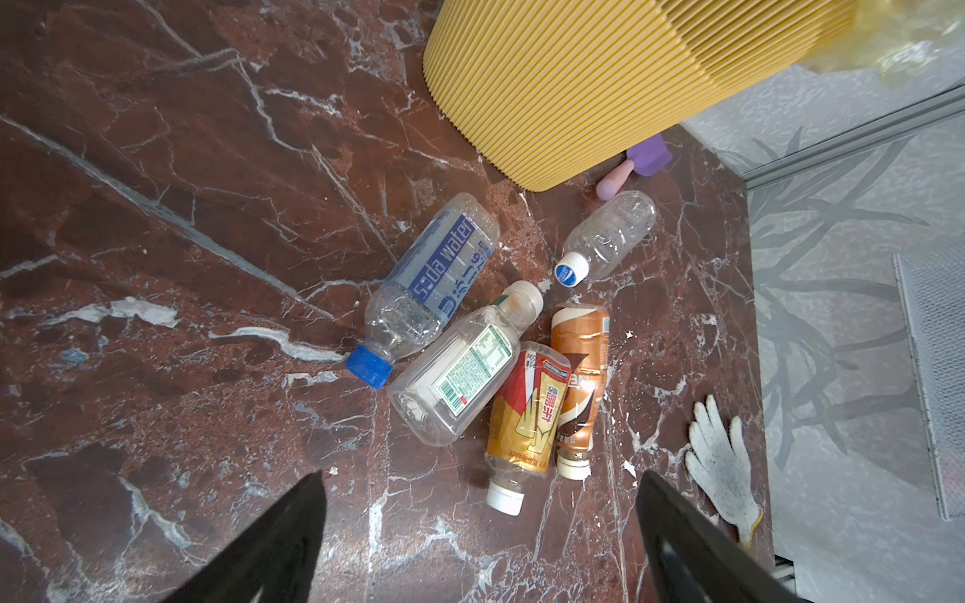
[request] Which side of the white glove, right or left from the camera's view, can a gripper come in from sideways with no risk of bumping the blue-labelled bottle at column 420, row 294?
[reply] Right.
[request] Suppose a robot must pull the white glove, not push it, so it ends up further off-centre in the image. Which side of the white glove should the gripper hold, left or right?
[reply] Right.
[request] Would `dist(the white glove) < dist(the blue cap at column 363, row 363)` evaluate to true, with dist measured from the camera?
[reply] No.
[request] A scanner reads this picture one horizontal line at a time, beginning with the bottom line. Which of the blue cap at column 363, row 363 or the white glove does it reach first?
[reply] The white glove.
[request] Cutting away the image from the top down, is the blue cap at column 363, row 363 gone before the white glove?
[reply] Yes.
